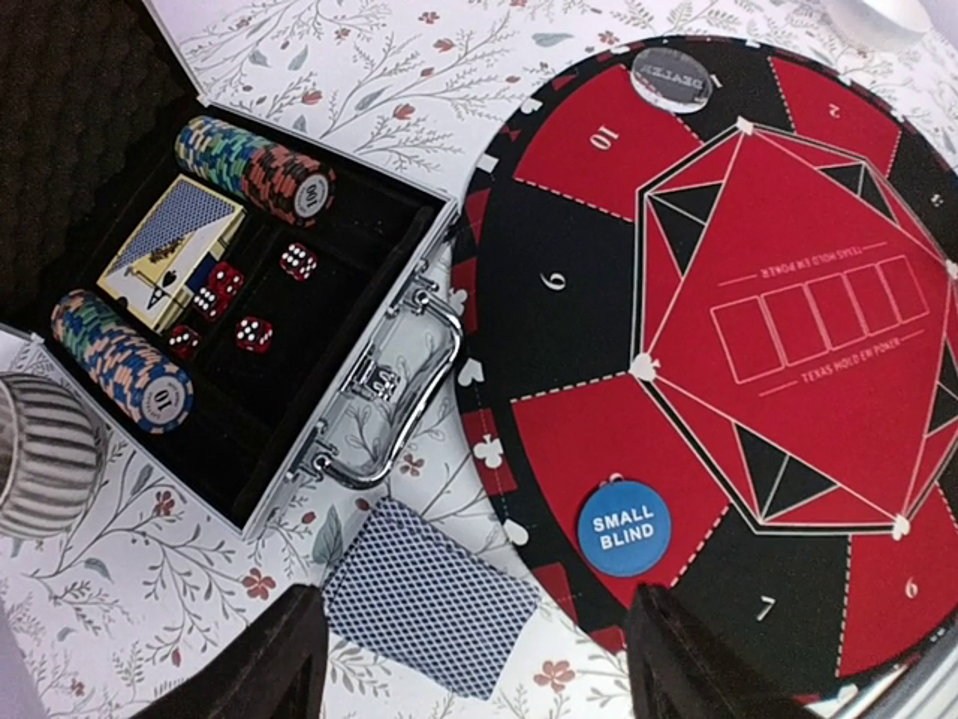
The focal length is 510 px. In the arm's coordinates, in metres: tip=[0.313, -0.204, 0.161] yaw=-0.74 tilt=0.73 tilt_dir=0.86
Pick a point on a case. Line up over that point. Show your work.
Case: at (321, 408)
Where the gripper would land: (485, 545)
Gap right in the image ≈ -0.077 m
Gap up in the image ≈ 0.064 m
Image right, in the arm's axes = (cos(yaw), sin(yaw)) = (cos(-0.74), sin(-0.74)) = (0.738, -0.674)
Image up, in the arm's axes = (-sin(yaw), cos(yaw)) = (0.674, 0.738)
Move = gap right × image right + gap up × image up = -0.077 × (0.738, -0.674) + 0.064 × (0.674, 0.738) = (-0.014, 0.099) m
Goal = tip + move = (0.313, -0.204) + (-0.014, 0.099) = (0.299, -0.105) m
Distance to move = √((-0.014)² + 0.099²) = 0.100 m
Lined up before moving (within 0.02 m)? 0.100 ≥ 0.02, so no
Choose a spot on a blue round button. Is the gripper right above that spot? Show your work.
Blue round button: at (623, 520)
Where the gripper would land: (485, 545)
Gap right in the image ≈ 0.068 m
Gap up in the image ≈ 0.011 m
Image right, in the arm's axes = (cos(yaw), sin(yaw)) = (cos(-0.74), sin(-0.74)) = (0.738, -0.674)
Image up, in the arm's axes = (-sin(yaw), cos(yaw)) = (0.674, 0.738)
Move = gap right × image right + gap up × image up = 0.068 × (0.738, -0.674) + 0.011 × (0.674, 0.738) = (0.058, -0.038) m
Goal = tip + move = (0.313, -0.204) + (0.058, -0.038) = (0.371, -0.242) m
Distance to move = √(0.058² + (-0.038)²) = 0.069 m
Lined up (within 0.02 m)? 0.069 ≥ 0.02, so no
